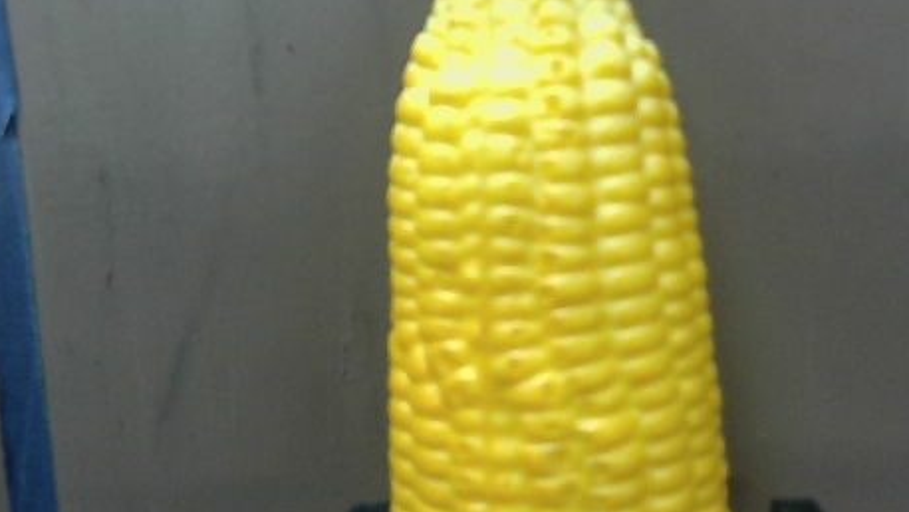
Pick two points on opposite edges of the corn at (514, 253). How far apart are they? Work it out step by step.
Physical size ≈ 3.9 cm
Edges: (392, 263), (699, 240)
Size in the image = √((699 - 392)² + (263 - 240)²) = 308 px
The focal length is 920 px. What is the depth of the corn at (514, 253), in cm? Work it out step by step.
Depth = focal length · physical size / size in the image = 920 · 3.9 / 308 = 11.6 cm
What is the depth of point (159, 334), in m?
0.164
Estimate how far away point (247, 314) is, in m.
0.162
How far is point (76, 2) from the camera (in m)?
0.155
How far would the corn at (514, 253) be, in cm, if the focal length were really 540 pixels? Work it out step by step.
Depth = focal length · physical size / size in the image = 540 · 3.9 / 308 = 6.8 cm
